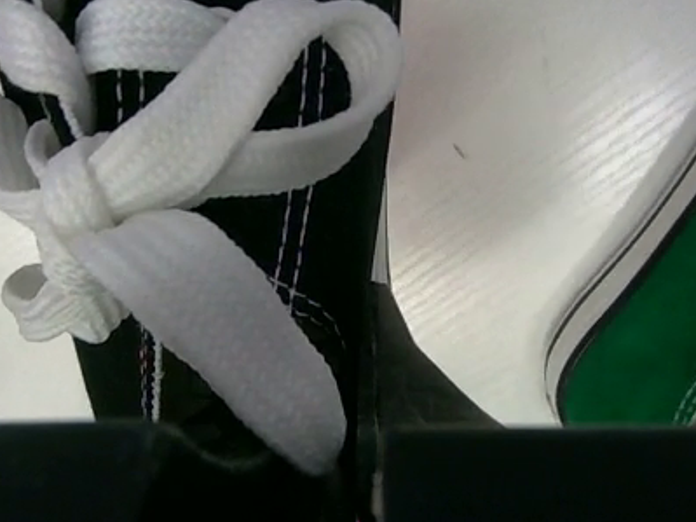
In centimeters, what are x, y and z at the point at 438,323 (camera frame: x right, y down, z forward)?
(3.6, 2.5, 27.5)

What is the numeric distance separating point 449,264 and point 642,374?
7.9 cm

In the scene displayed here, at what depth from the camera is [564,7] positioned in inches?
8.92

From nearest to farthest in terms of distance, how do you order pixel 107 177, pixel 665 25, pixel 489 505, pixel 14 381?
pixel 489 505
pixel 107 177
pixel 665 25
pixel 14 381

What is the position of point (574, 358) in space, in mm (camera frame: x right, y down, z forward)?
(80, 34, 242)

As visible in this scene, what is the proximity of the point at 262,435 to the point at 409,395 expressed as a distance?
2.0 centimetres

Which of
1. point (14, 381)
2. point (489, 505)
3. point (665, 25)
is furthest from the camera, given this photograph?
point (14, 381)

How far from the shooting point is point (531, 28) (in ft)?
0.757

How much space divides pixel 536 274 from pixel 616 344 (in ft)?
0.143

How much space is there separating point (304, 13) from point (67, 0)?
0.150ft

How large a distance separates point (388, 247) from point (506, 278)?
4.7 centimetres

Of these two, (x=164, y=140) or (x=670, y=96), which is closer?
(x=164, y=140)

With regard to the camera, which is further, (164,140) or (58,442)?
(164,140)

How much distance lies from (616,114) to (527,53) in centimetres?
3.9

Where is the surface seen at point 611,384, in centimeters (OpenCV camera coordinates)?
(9.0, 4.2, 23.3)

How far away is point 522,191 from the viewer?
0.252 meters

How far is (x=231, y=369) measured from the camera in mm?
85

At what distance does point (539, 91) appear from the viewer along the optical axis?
238mm

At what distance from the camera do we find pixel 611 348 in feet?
0.761

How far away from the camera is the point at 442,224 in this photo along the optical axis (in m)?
0.260

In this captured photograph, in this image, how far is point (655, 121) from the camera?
0.236 metres

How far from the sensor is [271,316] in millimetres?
87

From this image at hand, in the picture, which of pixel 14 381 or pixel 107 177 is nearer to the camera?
pixel 107 177
